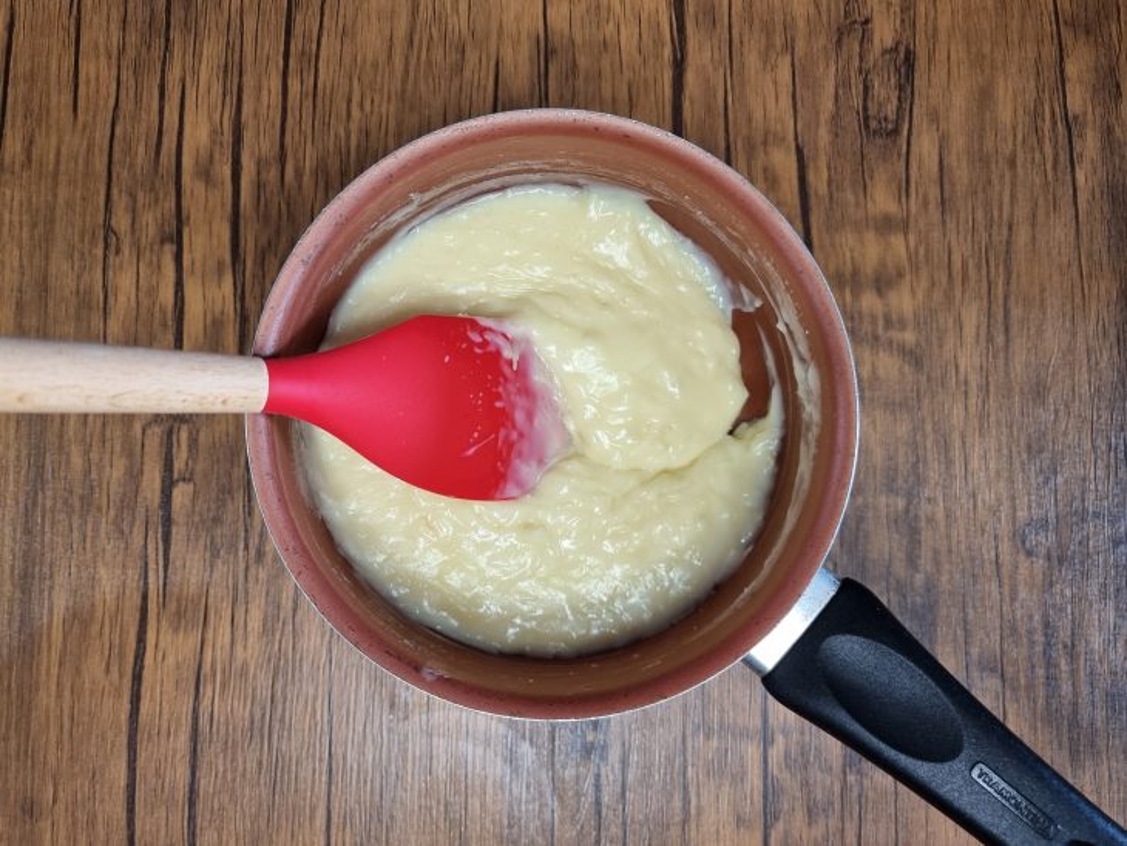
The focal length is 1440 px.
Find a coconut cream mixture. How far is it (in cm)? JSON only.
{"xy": [613, 408], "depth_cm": 45.2}
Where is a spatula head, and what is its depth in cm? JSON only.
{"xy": [431, 405], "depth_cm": 42.5}
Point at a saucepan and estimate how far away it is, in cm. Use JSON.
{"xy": [791, 542], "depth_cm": 42.7}
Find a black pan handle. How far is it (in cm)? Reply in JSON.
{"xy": [927, 727], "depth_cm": 42.2}
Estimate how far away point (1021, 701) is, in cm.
47.3
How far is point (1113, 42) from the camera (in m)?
0.49
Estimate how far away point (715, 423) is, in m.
0.46
